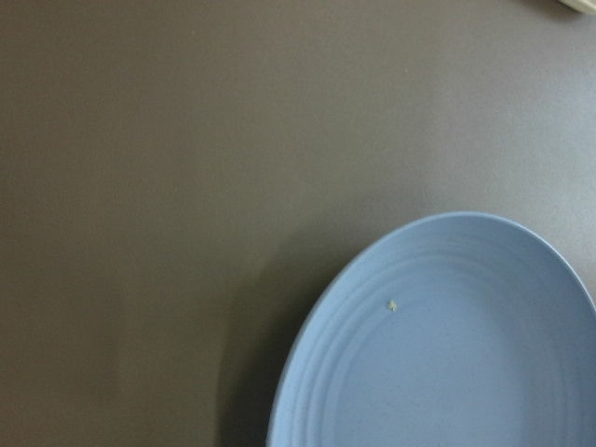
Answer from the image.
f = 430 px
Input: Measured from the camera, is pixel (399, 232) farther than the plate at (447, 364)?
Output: no
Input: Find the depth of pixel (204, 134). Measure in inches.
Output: approx. 8.0 inches
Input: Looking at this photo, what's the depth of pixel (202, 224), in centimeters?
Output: approx. 19.9 centimeters
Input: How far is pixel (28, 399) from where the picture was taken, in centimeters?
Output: approx. 16.6 centimeters
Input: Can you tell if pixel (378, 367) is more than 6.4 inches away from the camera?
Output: yes
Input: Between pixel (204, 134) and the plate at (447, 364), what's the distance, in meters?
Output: approx. 0.182 meters
